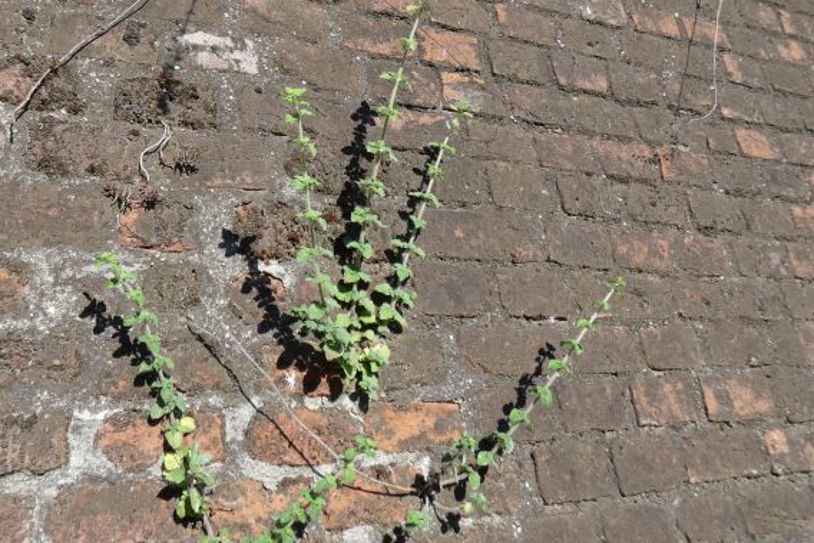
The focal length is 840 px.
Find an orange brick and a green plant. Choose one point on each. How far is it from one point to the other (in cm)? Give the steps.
Orange brick: pixel (414, 426), depth: about 90.6 cm
Green plant: pixel (356, 288), depth: about 93.3 cm
Offset across the image: about 15.8 cm
Depth offset = 93.3 - 90.6 = 2.7 cm
Straight-line distance = sqrt(offset across the image^2 + depth offset^2) = sqrt(15.8^2 + 2.7^2) = 16.0 cm
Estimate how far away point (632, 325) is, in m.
1.07
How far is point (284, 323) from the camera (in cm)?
88.2
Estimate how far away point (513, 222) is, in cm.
105.9
